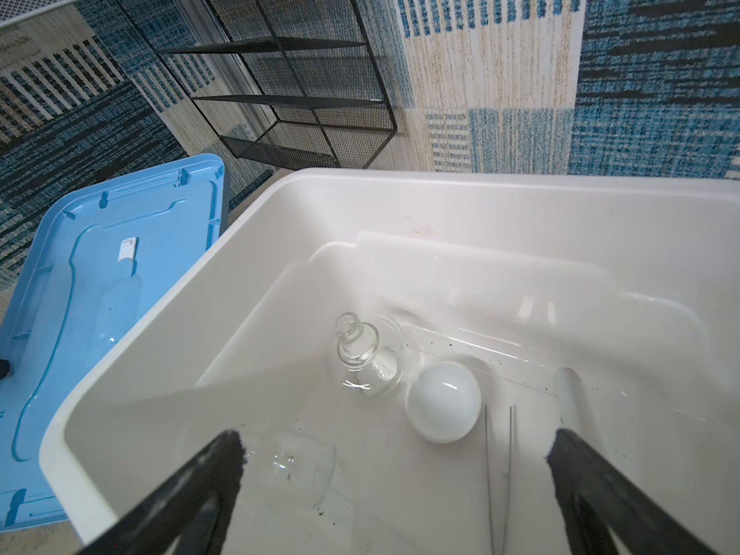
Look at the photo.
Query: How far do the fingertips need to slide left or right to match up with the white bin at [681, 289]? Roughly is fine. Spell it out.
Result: one hundred sixty-nine millimetres to the right
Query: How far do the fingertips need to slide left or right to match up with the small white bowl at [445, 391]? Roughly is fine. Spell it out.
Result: forty-six millimetres to the right
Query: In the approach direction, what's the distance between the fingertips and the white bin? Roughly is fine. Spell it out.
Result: ninety-nine millimetres
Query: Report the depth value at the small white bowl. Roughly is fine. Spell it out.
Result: two hundred ninety-one millimetres
